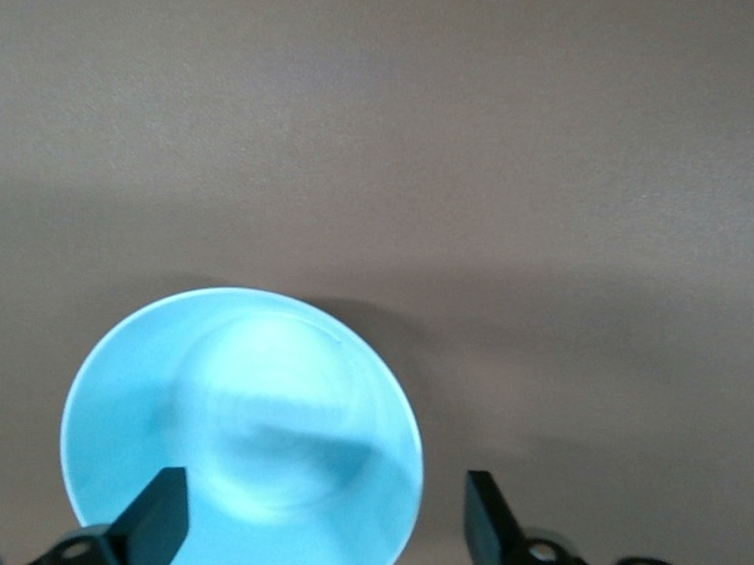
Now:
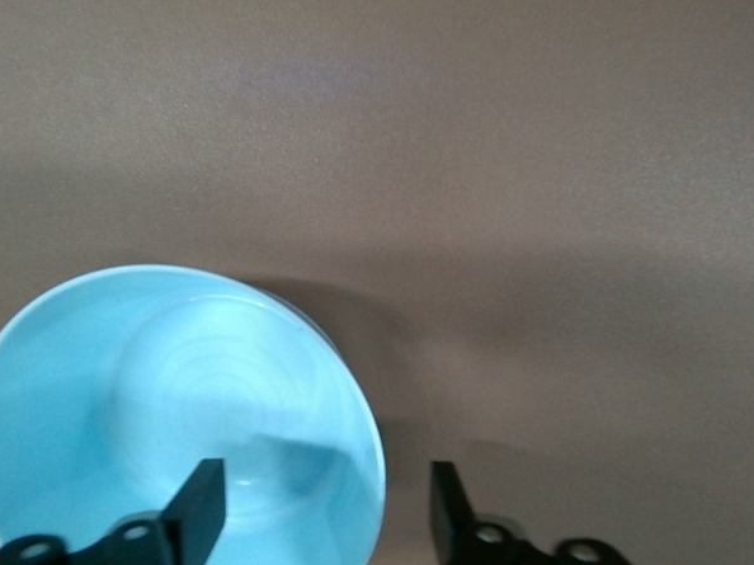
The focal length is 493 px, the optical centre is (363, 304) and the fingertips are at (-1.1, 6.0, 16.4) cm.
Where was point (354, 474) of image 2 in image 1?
[389, 470]
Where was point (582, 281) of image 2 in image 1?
[585, 299]
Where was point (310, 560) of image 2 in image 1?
[349, 548]
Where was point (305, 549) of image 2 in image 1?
[345, 538]
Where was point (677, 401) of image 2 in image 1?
[669, 404]
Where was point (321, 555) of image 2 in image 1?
[360, 544]
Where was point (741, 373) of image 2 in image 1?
[725, 379]
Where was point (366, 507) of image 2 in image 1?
[401, 500]
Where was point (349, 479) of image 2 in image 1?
[385, 474]
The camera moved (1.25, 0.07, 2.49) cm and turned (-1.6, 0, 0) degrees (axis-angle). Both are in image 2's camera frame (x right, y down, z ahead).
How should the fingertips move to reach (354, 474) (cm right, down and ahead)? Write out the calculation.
In image 1: (389, 470)
Lens distortion: small
With the camera's turn undone = (389, 470) rotated by (1.6, 0, 0) degrees = (389, 455)
Shift in x = 389 - 354 = 35 px
Pixels from centre = 389 - 363 = 26 px
Depth = (focal length * move right - pixels from centre * move ahead) / shift = (493 * 1.25 - 26 * 2.49) / 35 = (616.25 - 64.74) / 35 = 551.51 / 35 = 15.8 cm
Right of the camera = (x - centre x) * depth / focal length = (354 - 363) * 15.8 / 493 = -0.3 cm
Down from the camera = (y - centre y) * depth / focal length = (474 - 304) * 15.8 / 493 = 5.4 cm
From the fingertips = (right, down, depth) - fingertips = (-0.3, 5.4, 15.8) - (-1.1, 6.0, 16.4) = (0.8, -0.6, -0.6) cm
Between the fingers? yes
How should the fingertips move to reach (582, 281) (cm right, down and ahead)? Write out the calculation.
In image 1: (585, 299)
Lens distortion: small
With the camera's turn undone = (585, 299) rotated by (1.6, 0, 0) degrees = (585, 285)
Shift in y = 285 - 281 = 4 px, too small to triangulate
Depth by eye: about 16.2 cm
Right of the camera = (x - centre x) * depth / focal length = (582 - 363) * 16.2 / 493 = 7.2 cm
Down from the camera = (y - centre y) * depth / focal length = (281 - 304) * 16.2 / 493 = -0.8 cm
From the fingertips = (right, down, depth) - fingertips = (7.2, -0.8, 16.2) - (-1.1, 6.0, 16.4) = (8.3, -6.8, -0.2) cm
Between the fingers? no
